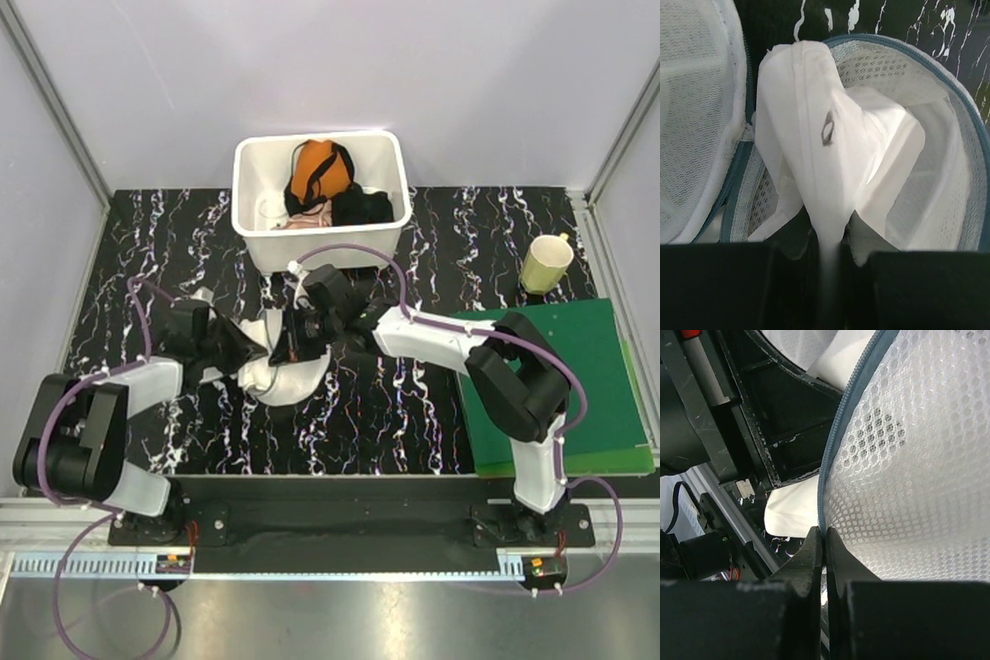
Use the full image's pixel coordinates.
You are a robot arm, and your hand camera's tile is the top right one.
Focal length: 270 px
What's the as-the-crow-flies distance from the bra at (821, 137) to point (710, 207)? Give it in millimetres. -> 75 mm
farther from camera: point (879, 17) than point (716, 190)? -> yes
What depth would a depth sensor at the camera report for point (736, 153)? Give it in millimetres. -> 137 mm
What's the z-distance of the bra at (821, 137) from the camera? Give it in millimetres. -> 95 mm
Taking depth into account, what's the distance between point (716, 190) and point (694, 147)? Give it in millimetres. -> 24 mm
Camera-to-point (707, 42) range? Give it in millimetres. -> 114 mm
